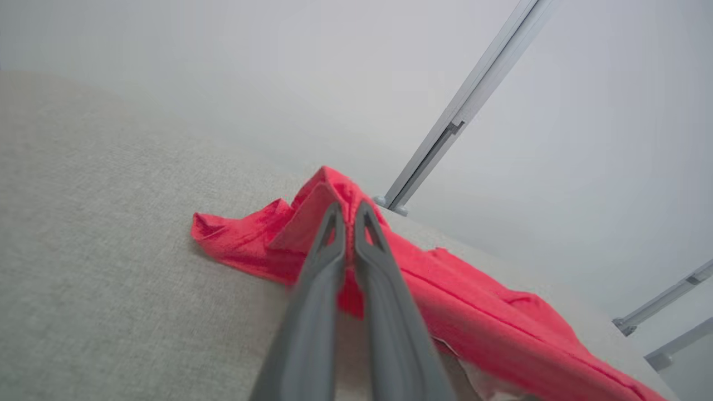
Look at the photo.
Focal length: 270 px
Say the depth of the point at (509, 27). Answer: 53 cm
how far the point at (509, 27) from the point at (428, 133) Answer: 26 cm
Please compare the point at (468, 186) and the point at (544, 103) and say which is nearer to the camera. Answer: The point at (544, 103)
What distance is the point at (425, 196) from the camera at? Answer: 73 cm
